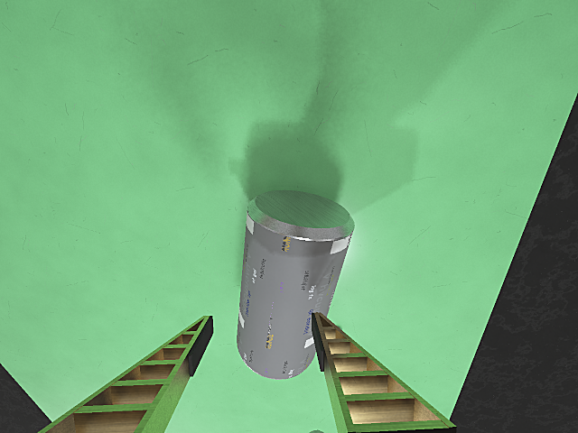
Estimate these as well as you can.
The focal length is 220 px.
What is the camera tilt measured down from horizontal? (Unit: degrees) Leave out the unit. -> 66
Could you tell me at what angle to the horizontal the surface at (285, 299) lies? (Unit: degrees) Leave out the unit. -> 1
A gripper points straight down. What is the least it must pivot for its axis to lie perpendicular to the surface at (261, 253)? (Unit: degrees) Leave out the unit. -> 34
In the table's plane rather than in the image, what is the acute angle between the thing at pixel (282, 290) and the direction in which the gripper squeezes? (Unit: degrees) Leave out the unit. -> 81
